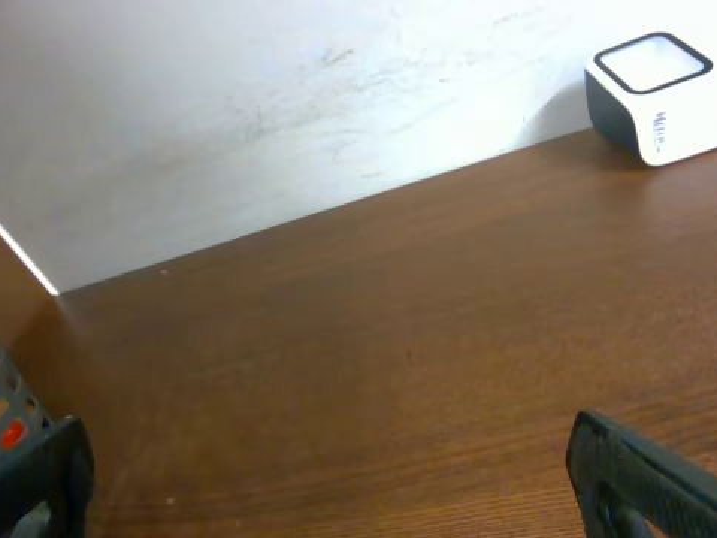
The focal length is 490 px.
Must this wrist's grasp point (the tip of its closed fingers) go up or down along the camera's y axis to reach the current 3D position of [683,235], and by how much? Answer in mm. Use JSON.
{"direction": "up", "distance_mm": 59}

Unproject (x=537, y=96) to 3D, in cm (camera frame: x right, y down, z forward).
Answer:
(20.5, -19.9, 56.7)

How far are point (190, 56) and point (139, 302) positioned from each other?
12.03 inches

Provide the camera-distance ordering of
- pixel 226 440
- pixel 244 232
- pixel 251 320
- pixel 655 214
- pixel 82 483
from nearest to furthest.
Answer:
pixel 82 483 → pixel 226 440 → pixel 655 214 → pixel 251 320 → pixel 244 232

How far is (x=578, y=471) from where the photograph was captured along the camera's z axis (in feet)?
0.304

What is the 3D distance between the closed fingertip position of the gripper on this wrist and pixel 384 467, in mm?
214

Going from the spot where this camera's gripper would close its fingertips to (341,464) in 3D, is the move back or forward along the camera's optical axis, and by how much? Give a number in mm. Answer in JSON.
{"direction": "forward", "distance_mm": 206}

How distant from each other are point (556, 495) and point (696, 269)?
7.83 inches

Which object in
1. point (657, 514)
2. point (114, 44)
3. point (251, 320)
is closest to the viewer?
point (657, 514)

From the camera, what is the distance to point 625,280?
0.356 metres

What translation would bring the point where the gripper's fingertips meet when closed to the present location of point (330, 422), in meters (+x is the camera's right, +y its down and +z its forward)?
(-0.013, 0.072, 0.238)

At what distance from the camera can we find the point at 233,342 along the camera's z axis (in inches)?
17.83

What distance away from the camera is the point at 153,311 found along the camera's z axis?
0.569 m

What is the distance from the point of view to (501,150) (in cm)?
60.1

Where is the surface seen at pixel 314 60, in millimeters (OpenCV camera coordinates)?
(-51, -237, 549)

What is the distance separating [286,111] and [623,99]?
13.96 inches

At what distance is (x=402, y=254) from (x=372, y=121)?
0.633ft

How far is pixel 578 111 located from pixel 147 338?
0.554 m

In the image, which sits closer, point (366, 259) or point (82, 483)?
point (82, 483)

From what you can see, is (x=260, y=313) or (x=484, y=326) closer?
(x=484, y=326)

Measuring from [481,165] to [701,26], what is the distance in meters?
0.259

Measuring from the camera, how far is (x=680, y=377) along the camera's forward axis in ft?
0.912

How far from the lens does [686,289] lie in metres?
0.329

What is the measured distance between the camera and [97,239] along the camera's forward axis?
26.73 inches

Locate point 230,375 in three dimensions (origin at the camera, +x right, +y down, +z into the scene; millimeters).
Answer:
(-110, 92, 412)

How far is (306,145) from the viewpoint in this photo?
602 millimetres
